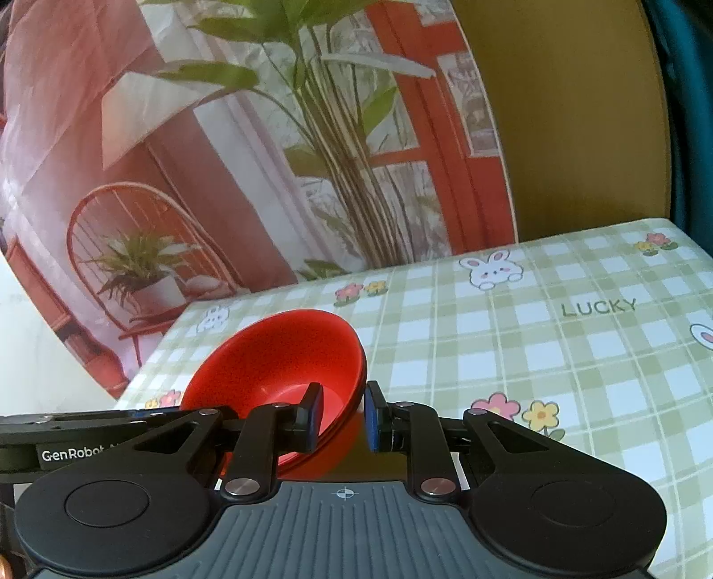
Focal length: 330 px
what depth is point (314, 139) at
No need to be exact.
0.42 m
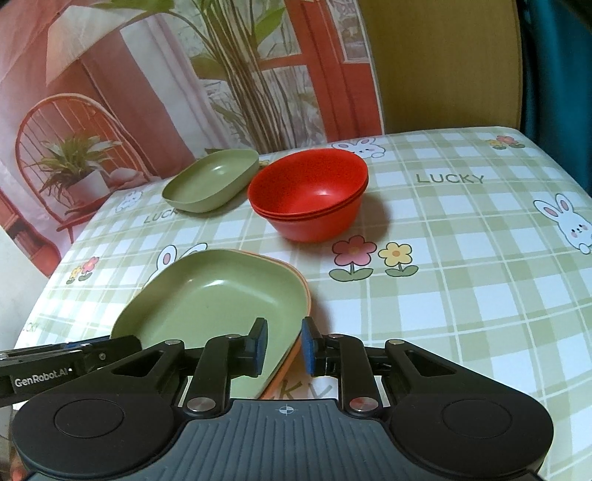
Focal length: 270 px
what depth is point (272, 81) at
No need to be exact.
0.41 m
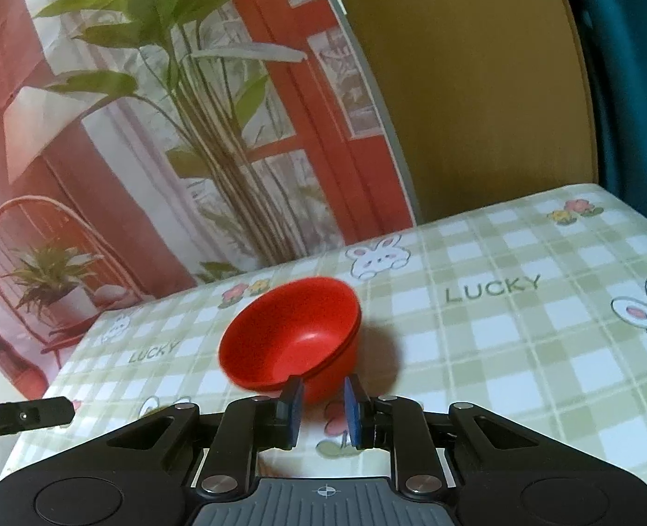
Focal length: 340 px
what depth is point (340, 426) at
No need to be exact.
0.23 m
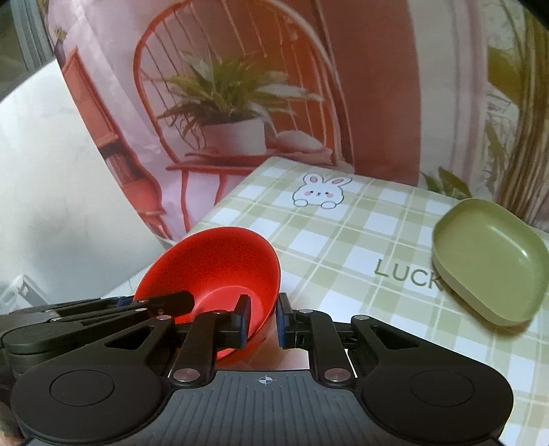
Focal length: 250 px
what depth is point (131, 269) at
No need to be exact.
1.07 m
